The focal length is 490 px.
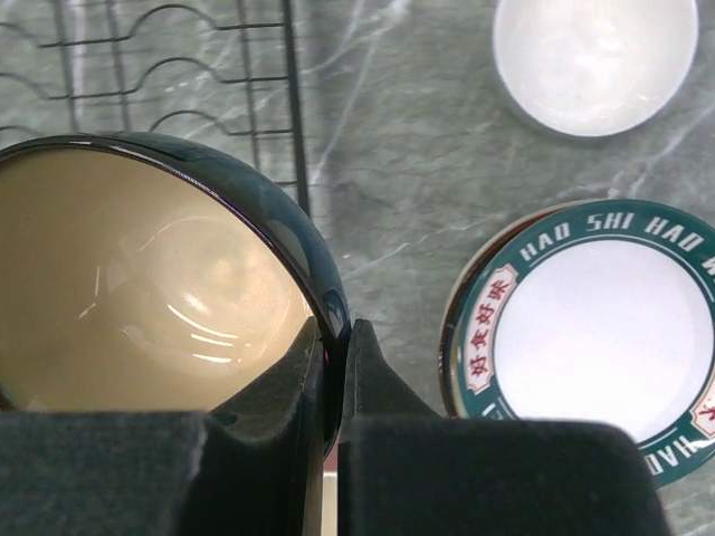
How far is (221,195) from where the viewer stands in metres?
0.109

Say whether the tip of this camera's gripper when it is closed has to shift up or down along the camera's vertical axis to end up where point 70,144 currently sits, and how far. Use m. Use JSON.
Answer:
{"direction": "up", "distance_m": 0.047}

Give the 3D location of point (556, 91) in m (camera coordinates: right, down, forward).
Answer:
(0.121, -0.108, 0.293)

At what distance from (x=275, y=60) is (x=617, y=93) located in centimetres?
23.1

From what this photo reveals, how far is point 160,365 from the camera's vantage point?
18.2cm

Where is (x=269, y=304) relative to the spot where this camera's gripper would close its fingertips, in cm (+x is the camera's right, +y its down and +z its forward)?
(-2.7, -0.5, 3.1)

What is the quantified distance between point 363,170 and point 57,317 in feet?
0.781

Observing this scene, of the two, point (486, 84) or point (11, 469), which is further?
point (486, 84)

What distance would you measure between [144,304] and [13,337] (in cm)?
4.1

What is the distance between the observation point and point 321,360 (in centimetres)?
10.8

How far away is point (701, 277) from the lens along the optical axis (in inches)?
12.38

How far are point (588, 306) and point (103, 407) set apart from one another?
291mm

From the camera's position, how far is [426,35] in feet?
1.134

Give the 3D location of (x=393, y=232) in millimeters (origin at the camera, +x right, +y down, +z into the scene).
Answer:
(27, -26, 364)

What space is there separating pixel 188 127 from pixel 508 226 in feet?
0.799

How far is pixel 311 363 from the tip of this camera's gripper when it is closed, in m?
0.047

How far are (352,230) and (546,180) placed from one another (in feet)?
0.486

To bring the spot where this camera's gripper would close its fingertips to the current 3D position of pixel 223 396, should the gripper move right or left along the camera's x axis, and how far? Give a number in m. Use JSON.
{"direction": "left", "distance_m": 0.044}

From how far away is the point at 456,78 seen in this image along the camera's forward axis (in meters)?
0.349

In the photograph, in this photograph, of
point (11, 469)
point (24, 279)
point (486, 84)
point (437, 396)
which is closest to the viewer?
point (11, 469)

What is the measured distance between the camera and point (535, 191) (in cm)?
35.7

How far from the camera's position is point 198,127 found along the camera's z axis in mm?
359

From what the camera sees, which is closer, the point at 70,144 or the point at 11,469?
the point at 11,469

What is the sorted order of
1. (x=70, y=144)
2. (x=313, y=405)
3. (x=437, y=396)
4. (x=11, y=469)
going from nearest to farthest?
(x=11, y=469) < (x=313, y=405) < (x=70, y=144) < (x=437, y=396)

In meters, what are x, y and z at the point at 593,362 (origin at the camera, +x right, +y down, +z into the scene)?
(0.162, 0.065, 0.330)

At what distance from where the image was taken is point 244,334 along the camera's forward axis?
184 mm

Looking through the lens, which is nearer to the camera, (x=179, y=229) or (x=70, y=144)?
(x=70, y=144)
